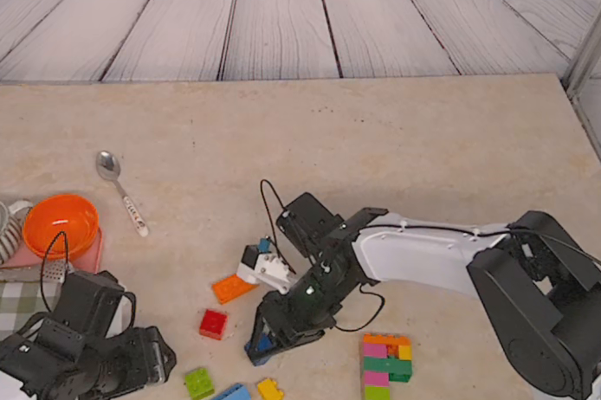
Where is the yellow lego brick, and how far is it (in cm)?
(268, 392), 85.8 cm
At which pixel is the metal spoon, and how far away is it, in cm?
(106, 161), 109.9 cm
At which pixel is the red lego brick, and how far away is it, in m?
(213, 323), 0.913 m
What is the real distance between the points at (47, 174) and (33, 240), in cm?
15.7
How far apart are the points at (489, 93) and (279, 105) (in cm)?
39.8
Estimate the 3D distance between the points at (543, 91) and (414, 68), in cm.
24.1
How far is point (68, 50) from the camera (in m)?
1.215
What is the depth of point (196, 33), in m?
1.192
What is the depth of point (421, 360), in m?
0.897
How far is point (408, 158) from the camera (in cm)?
112.9
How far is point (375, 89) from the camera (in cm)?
124.2
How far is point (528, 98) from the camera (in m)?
1.222
